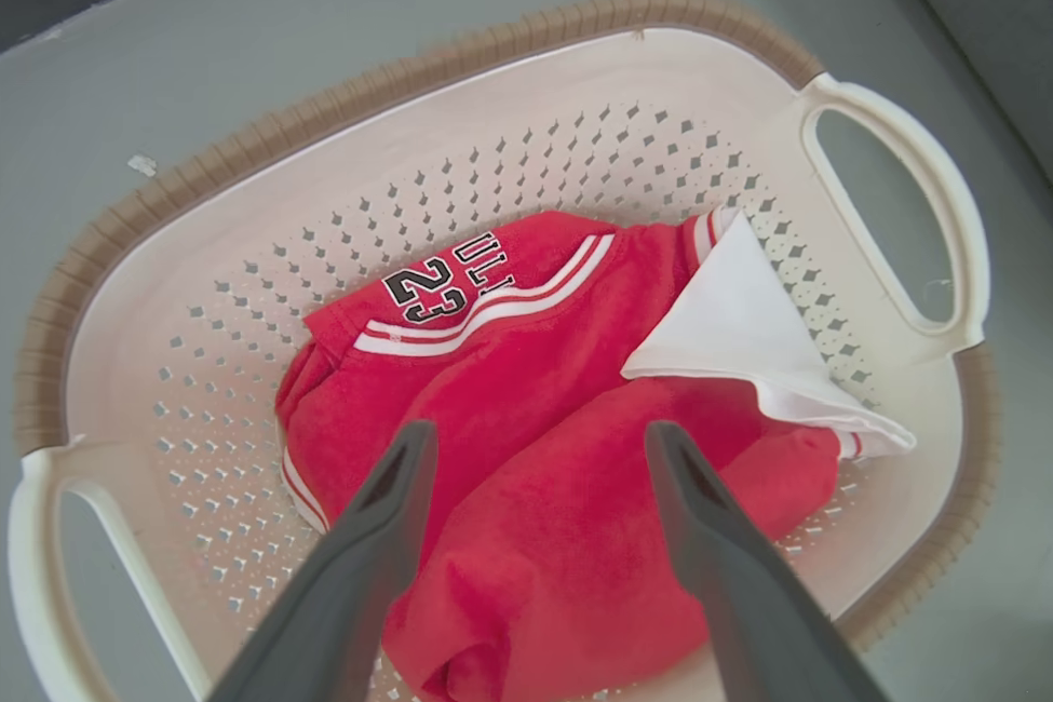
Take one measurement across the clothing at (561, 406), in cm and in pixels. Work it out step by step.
Real span ≈ 20.1 cm
Edges: (462, 243), (704, 641)
Span in the image = sqrt((704 - 462)^2 + (641 - 243)^2) = 466 px
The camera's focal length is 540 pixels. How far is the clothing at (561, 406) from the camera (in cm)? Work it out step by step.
Distance = focal length * real span / span in the image = 540 * 20.1 / 466 = 23.3 cm
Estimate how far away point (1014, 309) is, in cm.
39.3
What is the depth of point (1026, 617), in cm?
34.9
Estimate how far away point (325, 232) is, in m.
0.202
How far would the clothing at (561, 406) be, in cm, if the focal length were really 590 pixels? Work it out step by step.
Distance = focal length * real span / span in the image = 590 * 20.1 / 466 = 25.4 cm
